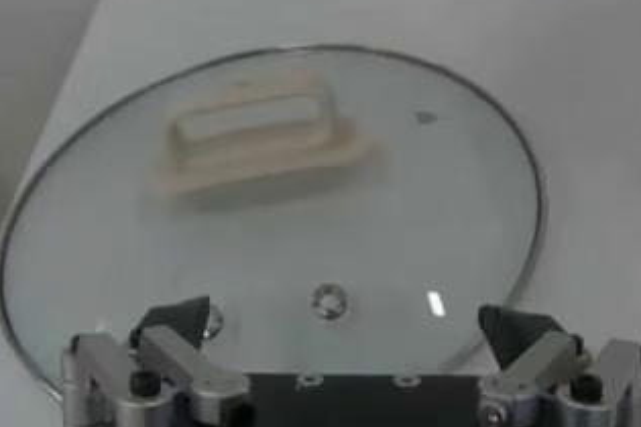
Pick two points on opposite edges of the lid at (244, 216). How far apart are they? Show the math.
Physical size ≈ 27.9 cm
Endpoints: (5, 230), (541, 200)
Apparent size = √((541 − 5)² + (230 − 200)²) = 537 px
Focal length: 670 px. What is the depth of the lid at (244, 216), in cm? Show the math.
Distance from the camera = focal length × physical size / apparent size = 670 × 27.9 / 537 = 34.8 cm
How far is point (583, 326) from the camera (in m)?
0.275
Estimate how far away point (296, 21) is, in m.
0.503
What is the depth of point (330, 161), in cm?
32.5
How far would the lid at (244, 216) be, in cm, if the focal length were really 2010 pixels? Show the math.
Distance from the camera = focal length × physical size / apparent size = 2010 × 27.9 / 537 = 104.4 cm
